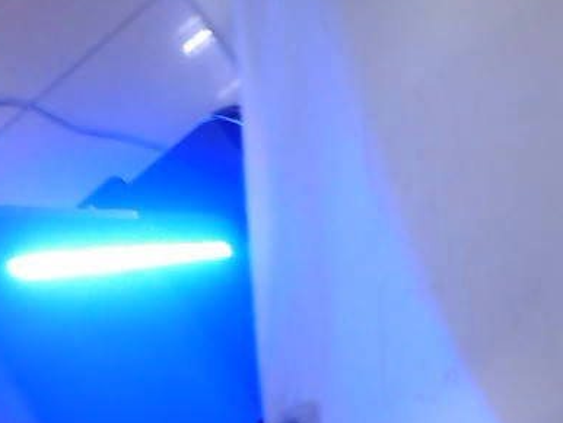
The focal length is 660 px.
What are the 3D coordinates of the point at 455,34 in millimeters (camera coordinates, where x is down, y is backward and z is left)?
(-41, -150, -41)

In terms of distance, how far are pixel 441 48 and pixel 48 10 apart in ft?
1.856

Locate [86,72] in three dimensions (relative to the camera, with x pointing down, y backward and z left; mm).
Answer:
(-129, -627, 179)

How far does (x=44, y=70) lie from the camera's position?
0.641 meters

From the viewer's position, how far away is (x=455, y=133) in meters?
0.154

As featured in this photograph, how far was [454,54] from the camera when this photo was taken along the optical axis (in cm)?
15.1

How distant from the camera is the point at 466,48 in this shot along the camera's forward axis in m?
0.150

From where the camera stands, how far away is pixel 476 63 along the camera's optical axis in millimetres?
150

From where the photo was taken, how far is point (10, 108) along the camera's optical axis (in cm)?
66.0

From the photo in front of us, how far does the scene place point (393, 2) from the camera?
15.1 centimetres

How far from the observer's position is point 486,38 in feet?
0.489

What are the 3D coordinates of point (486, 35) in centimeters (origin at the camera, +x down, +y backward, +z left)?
(-4.1, -14.9, -4.8)

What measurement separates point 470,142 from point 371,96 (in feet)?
0.085

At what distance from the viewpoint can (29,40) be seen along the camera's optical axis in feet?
2.112
